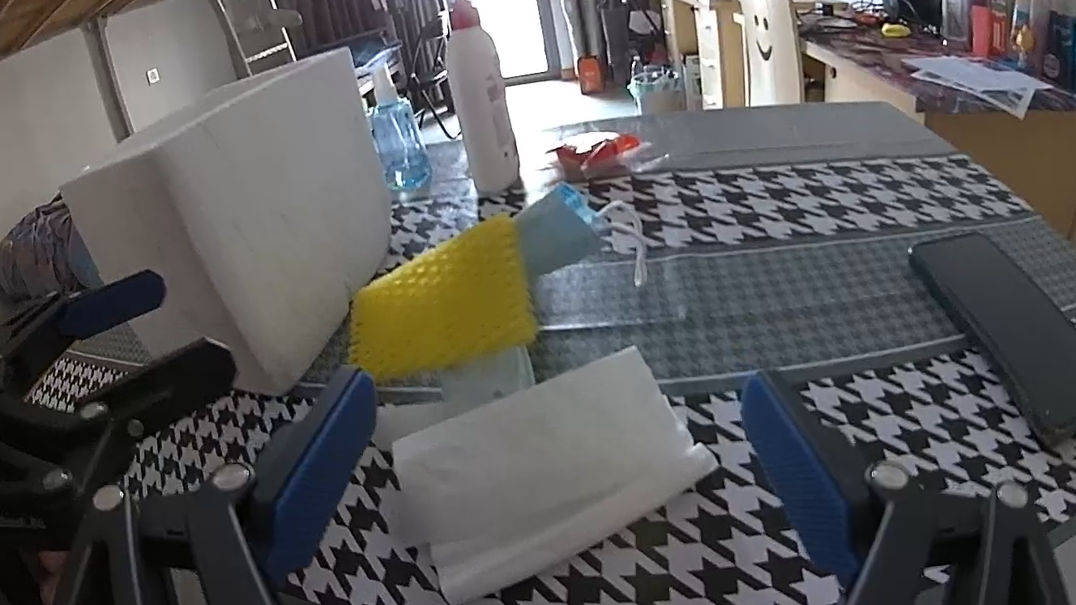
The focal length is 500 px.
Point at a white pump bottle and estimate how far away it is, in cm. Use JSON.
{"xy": [480, 107], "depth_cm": 39.5}
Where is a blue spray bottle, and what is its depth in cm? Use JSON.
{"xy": [394, 135], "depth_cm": 46.1}
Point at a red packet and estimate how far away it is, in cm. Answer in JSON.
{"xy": [599, 155], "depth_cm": 41.9}
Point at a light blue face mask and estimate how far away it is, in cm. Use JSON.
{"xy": [561, 223], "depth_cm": 24.3}
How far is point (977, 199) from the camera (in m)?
0.305
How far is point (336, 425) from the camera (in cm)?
8.9
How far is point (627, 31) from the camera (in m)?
3.052
